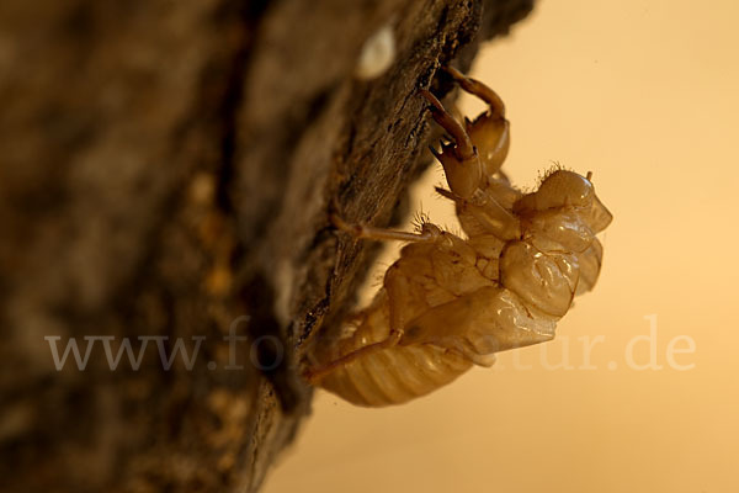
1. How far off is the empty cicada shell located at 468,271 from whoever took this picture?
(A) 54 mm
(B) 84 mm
B
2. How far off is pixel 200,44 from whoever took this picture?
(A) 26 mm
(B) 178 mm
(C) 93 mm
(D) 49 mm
D
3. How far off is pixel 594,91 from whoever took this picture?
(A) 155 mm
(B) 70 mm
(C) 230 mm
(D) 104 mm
D
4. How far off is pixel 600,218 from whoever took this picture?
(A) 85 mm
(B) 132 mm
A
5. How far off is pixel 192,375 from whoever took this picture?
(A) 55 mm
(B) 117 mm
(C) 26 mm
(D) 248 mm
A
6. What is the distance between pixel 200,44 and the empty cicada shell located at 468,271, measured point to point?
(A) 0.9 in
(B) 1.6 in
B
